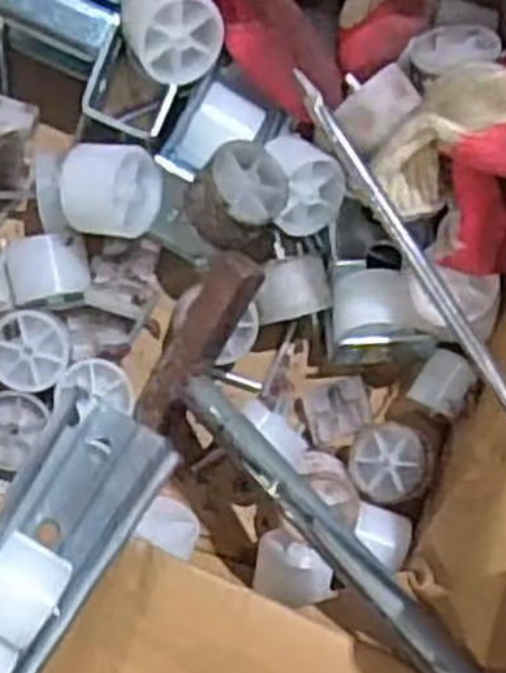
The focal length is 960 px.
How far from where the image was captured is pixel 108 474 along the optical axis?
0.355m

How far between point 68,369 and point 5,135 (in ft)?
0.324

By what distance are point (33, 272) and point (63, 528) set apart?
12.1 centimetres

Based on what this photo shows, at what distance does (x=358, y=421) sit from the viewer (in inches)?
17.56

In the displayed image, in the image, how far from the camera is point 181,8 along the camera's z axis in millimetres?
396

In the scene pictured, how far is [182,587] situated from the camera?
35.0 centimetres

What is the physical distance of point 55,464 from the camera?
1.145 ft

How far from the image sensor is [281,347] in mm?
454

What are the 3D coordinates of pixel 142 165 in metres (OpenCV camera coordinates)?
(-0.045, -0.067, 0.401)

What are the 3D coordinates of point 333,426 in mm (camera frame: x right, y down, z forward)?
(37, 42, 447)

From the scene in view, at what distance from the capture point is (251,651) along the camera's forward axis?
0.347 meters

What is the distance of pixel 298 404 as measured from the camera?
1.472 ft

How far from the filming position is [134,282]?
0.419 metres

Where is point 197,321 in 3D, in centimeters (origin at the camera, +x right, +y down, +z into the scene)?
(-2.3, -0.5, 39.9)

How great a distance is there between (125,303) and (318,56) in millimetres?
125
